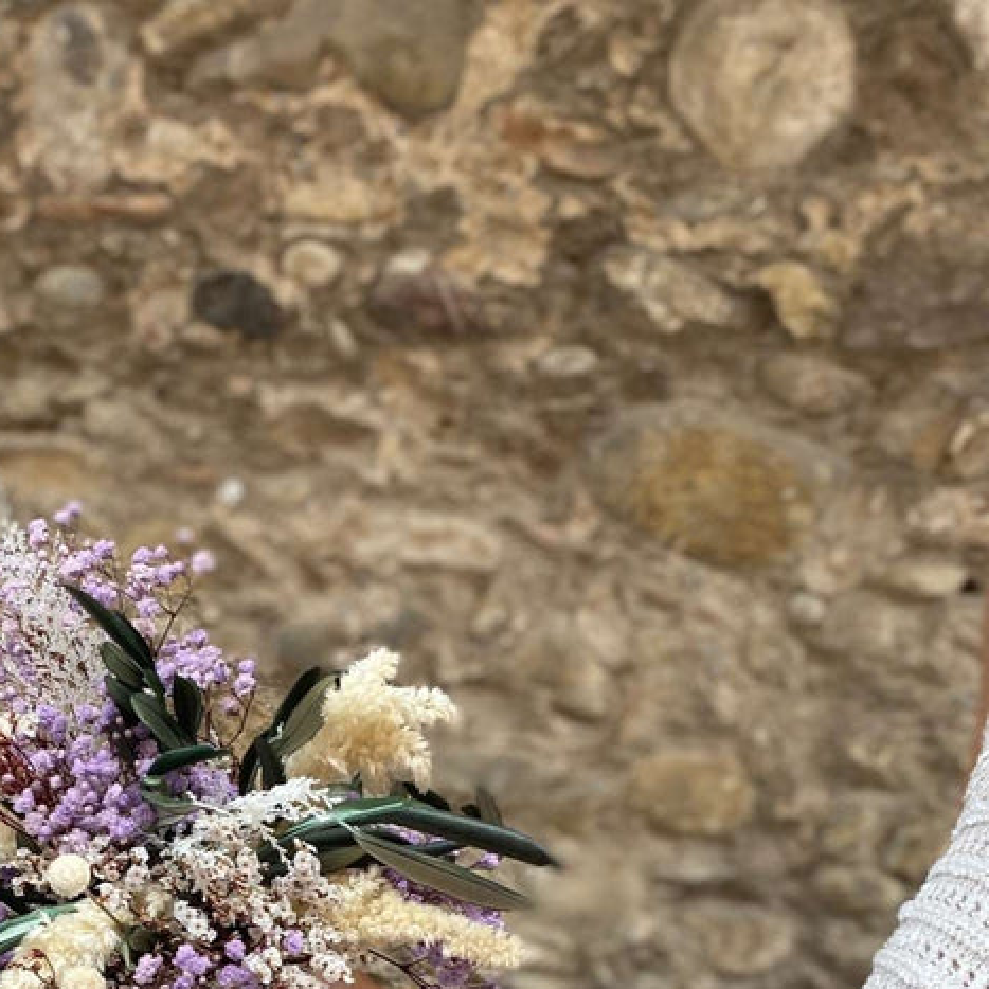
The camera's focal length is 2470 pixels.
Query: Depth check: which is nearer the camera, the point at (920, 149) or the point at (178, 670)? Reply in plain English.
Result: The point at (178, 670), by the look of it.
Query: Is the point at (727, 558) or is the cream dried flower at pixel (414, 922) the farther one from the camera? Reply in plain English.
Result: That would be the point at (727, 558).
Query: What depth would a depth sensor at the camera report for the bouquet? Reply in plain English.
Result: It's about 79.1 cm away.
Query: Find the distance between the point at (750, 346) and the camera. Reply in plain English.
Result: Around 113.5 cm.
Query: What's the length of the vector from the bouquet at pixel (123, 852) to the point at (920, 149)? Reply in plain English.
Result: ~53.2 cm
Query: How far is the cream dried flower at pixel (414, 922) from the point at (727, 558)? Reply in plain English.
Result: 43.6 cm
